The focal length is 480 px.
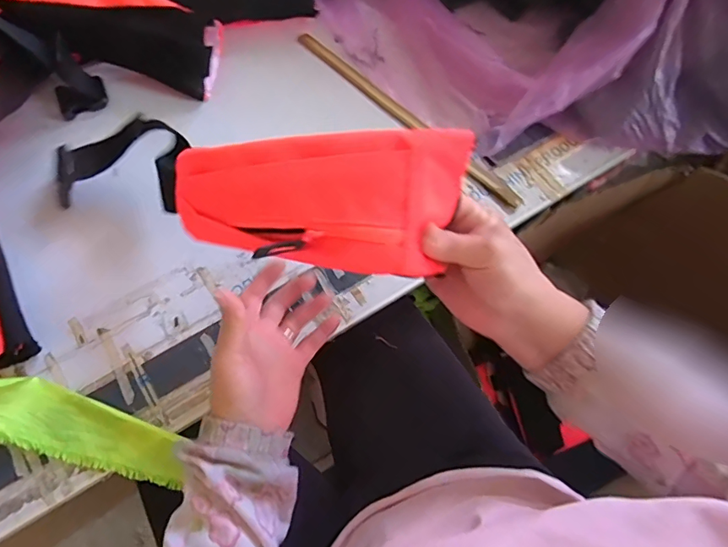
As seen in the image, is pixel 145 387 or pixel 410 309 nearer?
pixel 145 387

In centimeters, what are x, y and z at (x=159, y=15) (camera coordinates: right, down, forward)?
(-22.6, -28.1, 49.9)

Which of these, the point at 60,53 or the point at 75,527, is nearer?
the point at 60,53

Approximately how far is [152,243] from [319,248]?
24.3 cm

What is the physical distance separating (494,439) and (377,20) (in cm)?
51.9

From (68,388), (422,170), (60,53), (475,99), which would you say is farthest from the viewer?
(475,99)

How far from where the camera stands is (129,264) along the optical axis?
479 mm

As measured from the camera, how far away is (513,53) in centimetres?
65.1

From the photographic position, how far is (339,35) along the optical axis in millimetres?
613

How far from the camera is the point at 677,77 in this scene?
55.6cm

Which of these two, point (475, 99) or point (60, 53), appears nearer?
point (60, 53)

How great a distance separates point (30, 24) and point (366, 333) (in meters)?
0.500

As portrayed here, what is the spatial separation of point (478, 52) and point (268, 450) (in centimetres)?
48.7

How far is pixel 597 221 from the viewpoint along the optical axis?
1103 millimetres

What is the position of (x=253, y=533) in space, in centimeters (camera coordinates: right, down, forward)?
(-7.8, 17.9, 32.5)

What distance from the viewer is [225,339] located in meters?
0.344

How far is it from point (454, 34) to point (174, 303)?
449mm

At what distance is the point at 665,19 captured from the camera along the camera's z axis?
0.551 meters

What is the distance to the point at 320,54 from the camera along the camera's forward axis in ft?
1.978

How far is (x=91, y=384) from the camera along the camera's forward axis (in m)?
0.431

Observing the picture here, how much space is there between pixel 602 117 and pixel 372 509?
494 millimetres

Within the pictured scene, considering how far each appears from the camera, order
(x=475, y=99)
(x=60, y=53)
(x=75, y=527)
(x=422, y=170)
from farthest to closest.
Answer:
1. (x=75, y=527)
2. (x=475, y=99)
3. (x=60, y=53)
4. (x=422, y=170)

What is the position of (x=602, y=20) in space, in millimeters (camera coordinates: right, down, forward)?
(259, -281, 574)
